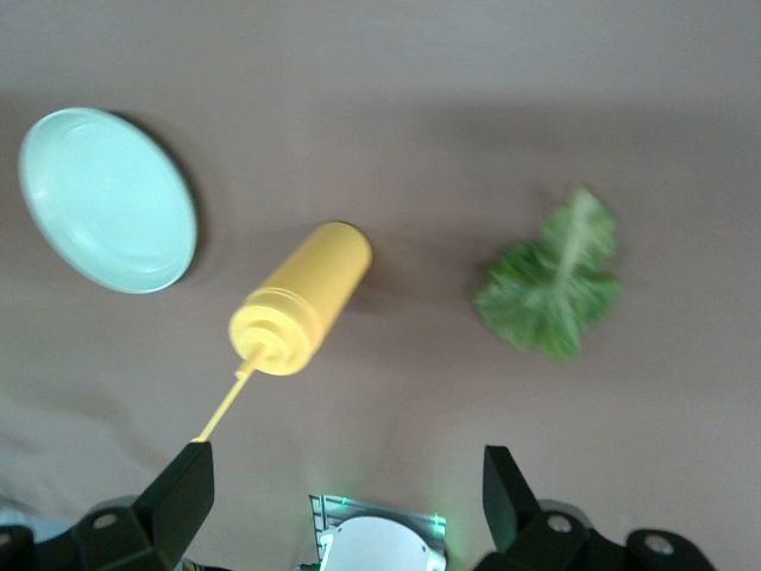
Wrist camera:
**Question:** The leaf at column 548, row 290 or the mint green plate at column 107, row 196, which is larger in reality?
**Answer:** the mint green plate

**Question:** Taking the mint green plate at column 107, row 196 as reference, does the yellow squeeze bottle lie to the right or left of it in the picture?
**Answer:** right

**Question:** Camera directions only: what left/right, up/down and forward/back move takes the leaf at column 548, row 290 to the mint green plate at column 107, row 196? Round it.
**Answer:** 45 centimetres to the left, 10 centimetres up, 8 centimetres forward

